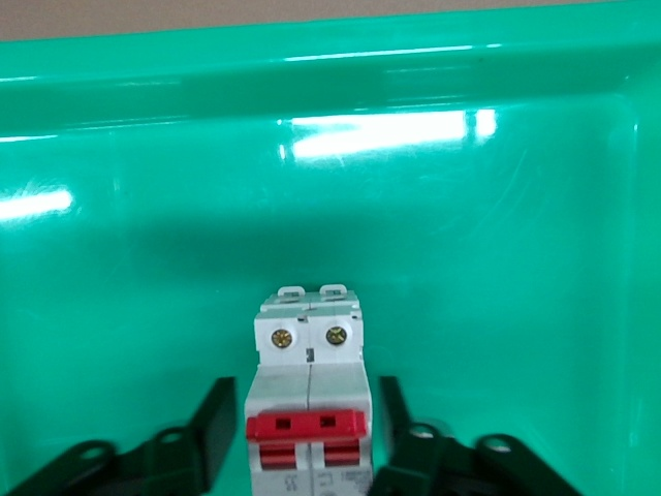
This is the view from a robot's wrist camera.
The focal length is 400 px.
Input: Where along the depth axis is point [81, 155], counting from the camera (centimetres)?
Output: 16.1
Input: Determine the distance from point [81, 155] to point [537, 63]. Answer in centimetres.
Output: 18.0
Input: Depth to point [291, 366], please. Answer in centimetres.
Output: 13.3
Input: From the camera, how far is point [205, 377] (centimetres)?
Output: 17.6
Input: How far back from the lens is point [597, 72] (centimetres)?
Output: 14.8
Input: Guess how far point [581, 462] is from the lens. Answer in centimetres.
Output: 18.4
